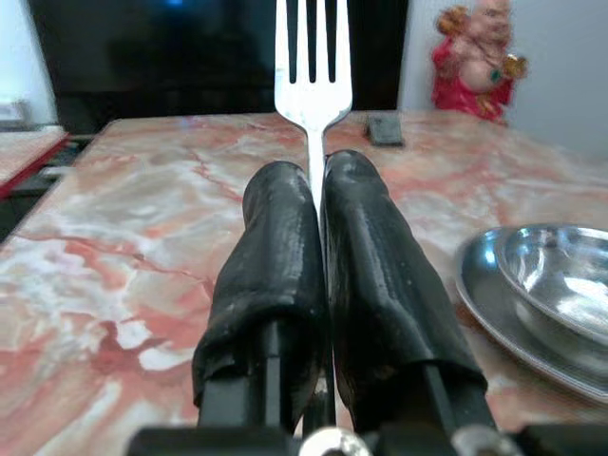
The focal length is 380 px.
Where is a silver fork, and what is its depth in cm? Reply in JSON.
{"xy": [315, 104], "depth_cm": 11.1}
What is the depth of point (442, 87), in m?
1.245
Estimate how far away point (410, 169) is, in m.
0.579
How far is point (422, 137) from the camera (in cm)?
75.2
